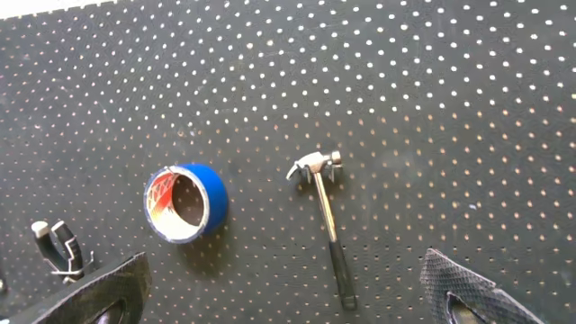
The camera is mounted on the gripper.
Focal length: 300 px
Input: Checking: how far is the hammer at 339,268 from my camera right now?
(A) 4.6 centimetres (B) 9.1 centimetres (C) 36.2 centimetres (D) 18.1 centimetres
Output: (C)
Input: Checking: how far is the blue tape roll at 185,202 from my camera right now?
(A) 252.4 centimetres (B) 74.5 centimetres (C) 40.5 centimetres (D) 137.1 centimetres
Output: (C)
Input: What is the depth value of pixel 255,189?
(A) 72.8 centimetres (B) 38.3 centimetres
Output: (B)
Input: Estimate the true distance between the hammer at 339,268 and pixel 464,54.
(A) 49.8 centimetres (B) 16.4 centimetres (C) 28.6 centimetres
Output: (C)
Input: From this vantage point, how far off is pixel 80,150?
(A) 72.8 centimetres (B) 42.9 centimetres (C) 25.3 centimetres (D) 14.9 centimetres
Output: (B)
Input: Figure out whether pixel 464,54 or pixel 177,276 is nearer the camera.
(A) pixel 177,276 (B) pixel 464,54
Output: (B)
Input: the depth at pixel 222,228?
(A) 39.7 centimetres (B) 22.4 centimetres
Output: (A)
Input: What's the distance to pixel 39,288 from the camera position?
(A) 47.1 centimetres (B) 154.0 centimetres (C) 85.2 centimetres (D) 278.6 centimetres
Output: (A)
